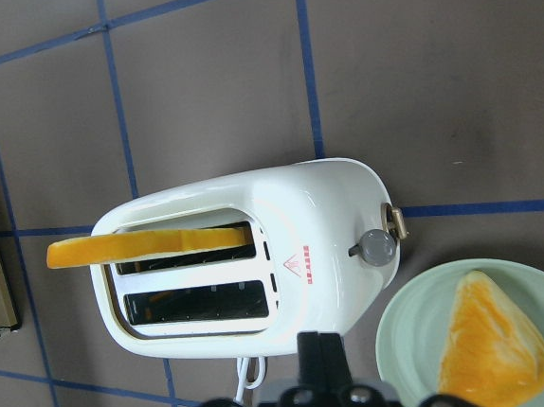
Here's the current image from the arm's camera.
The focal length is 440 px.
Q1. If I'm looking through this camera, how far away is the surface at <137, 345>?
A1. about 0.355 m

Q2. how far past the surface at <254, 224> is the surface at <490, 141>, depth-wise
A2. about 0.069 m

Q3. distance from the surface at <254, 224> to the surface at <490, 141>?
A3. about 0.221 m

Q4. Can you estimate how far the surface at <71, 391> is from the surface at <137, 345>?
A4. about 0.427 m

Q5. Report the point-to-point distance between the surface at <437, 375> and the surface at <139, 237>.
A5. about 0.327 m

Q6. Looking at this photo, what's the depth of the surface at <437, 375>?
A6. about 0.425 m

